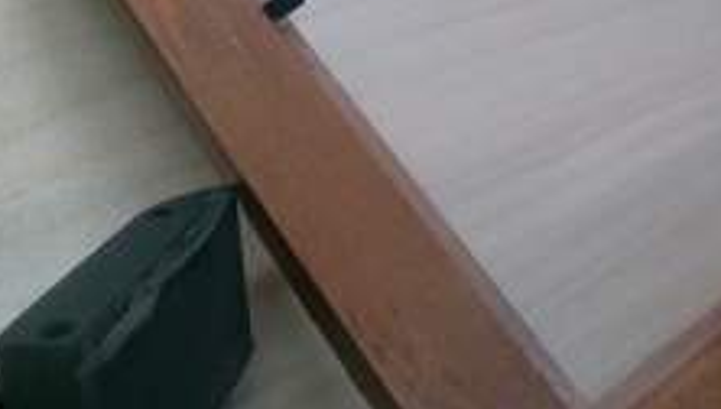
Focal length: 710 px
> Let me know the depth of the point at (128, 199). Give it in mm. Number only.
127
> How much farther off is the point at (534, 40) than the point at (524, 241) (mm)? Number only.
28
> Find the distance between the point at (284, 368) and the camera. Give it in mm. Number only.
121
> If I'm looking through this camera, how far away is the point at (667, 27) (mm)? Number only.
191
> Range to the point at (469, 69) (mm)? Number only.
162
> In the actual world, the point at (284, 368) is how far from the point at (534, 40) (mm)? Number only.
103
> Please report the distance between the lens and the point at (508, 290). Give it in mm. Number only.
139
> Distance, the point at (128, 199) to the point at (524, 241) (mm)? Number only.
76
